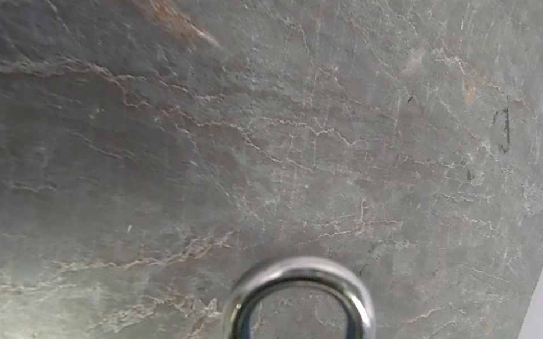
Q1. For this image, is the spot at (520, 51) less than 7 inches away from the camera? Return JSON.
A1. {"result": false}

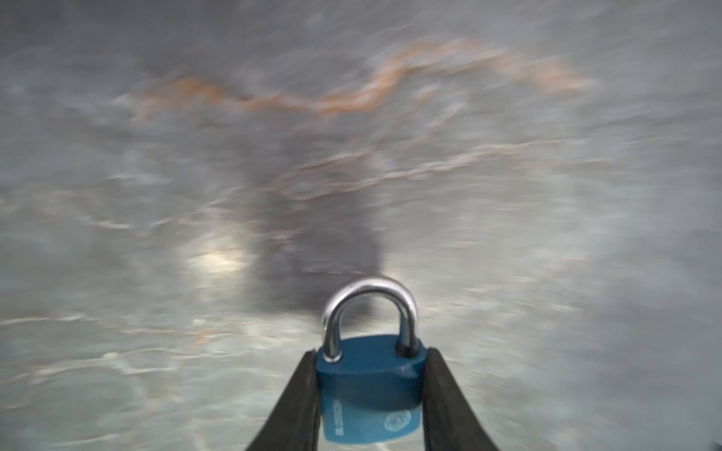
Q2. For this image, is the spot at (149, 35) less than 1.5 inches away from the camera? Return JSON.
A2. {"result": false}

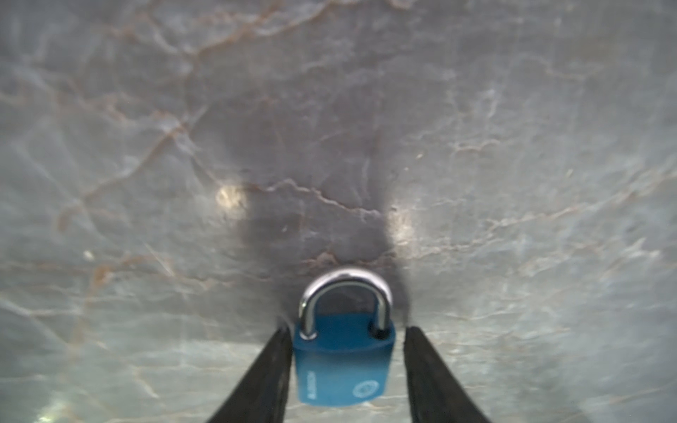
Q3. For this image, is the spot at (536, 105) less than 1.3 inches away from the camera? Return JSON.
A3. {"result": false}

